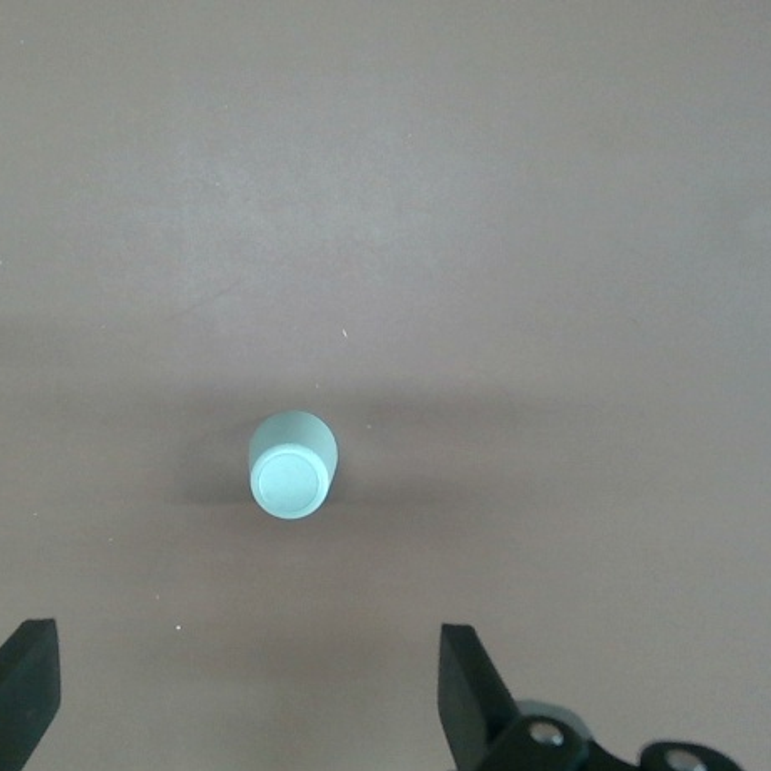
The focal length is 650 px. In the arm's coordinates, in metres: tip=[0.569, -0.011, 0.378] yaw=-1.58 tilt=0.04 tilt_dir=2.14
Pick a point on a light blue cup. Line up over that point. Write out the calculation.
Light blue cup: at (291, 444)
Where the gripper would land: (294, 417)
Error right in the image ≈ -0.001 m
Error up in the image ≈ -0.010 m
Image right, in the arm's axes = (cos(yaw), sin(yaw)) = (cos(-1.58), sin(-1.58)) = (-0.009, -1.000)
Image up, in the arm's axes = (-sin(yaw), cos(yaw)) = (1.000, -0.009)
Move = error right × image right + error up × image up = -0.001 × (-0.009, -1.000) + (-0.010) × (1.000, -0.009) = (-0.010, 0.001) m
Goal = tip + move = (0.569, -0.011) + (-0.010, 0.001) = (0.559, -0.010) m
Distance to move = √((-0.010)² + 0.001²) = 0.010 m
Already lined up (within 0.02 m)? 0.010 < 0.02, so yes
